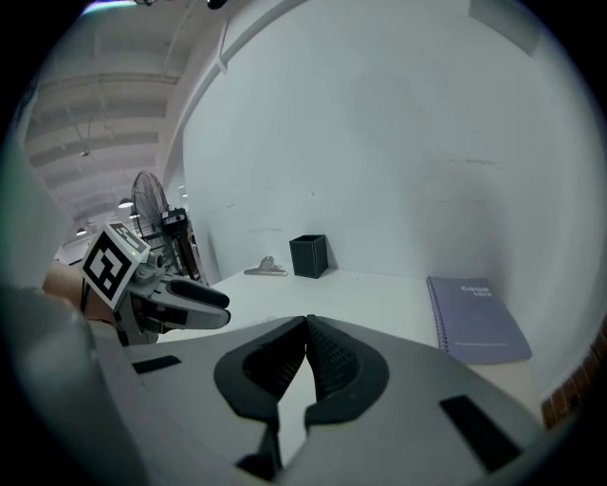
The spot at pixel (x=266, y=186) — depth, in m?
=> 0.576 metres.
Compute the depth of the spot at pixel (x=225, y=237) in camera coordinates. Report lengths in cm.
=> The spot at pixel (x=225, y=237) sits about 91.6 centimetres away.
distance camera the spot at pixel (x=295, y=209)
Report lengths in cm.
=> The spot at pixel (x=295, y=209) sits about 52.3 centimetres away.
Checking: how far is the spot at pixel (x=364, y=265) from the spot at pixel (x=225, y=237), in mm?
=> Estimated: 891 millimetres.
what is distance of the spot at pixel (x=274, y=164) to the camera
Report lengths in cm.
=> Around 52.2 centimetres.
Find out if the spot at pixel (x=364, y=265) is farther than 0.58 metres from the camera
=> No
